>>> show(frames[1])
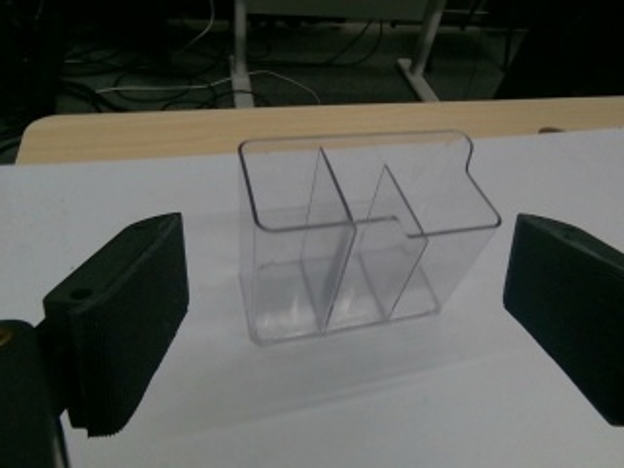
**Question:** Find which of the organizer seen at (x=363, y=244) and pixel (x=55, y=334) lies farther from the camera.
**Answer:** The organizer seen at (x=363, y=244).

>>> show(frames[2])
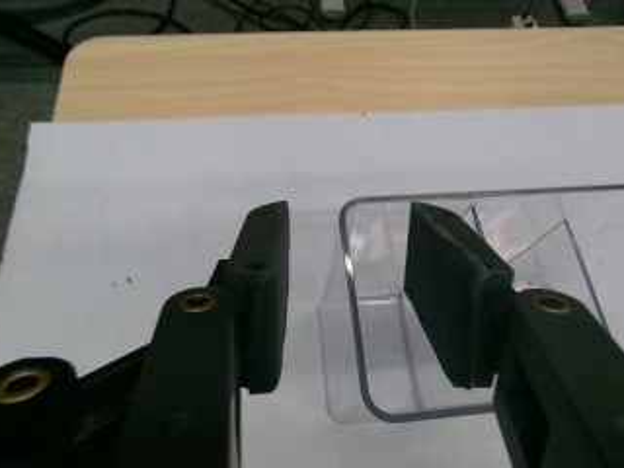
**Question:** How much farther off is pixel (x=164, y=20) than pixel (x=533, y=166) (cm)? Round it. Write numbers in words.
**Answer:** Eighty-eight centimetres.

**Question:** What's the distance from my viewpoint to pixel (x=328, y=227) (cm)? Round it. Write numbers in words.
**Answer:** Twenty-three centimetres.

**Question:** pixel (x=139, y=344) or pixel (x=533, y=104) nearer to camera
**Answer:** Pixel (x=139, y=344).

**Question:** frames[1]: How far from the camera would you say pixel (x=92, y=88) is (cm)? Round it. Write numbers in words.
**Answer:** One hundred thirty-nine centimetres.

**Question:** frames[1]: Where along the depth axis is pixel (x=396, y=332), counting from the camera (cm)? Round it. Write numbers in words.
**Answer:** Twenty-six centimetres.

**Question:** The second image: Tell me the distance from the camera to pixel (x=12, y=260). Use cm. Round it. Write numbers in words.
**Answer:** Twenty-two centimetres.

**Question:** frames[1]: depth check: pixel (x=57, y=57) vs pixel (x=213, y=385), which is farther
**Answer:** Pixel (x=57, y=57).

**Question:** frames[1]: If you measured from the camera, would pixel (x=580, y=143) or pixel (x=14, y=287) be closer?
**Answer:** Pixel (x=14, y=287).

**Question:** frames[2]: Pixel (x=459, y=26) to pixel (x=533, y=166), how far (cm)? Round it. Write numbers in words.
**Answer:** One hundred ten centimetres.

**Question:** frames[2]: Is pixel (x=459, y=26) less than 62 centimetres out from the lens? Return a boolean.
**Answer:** False

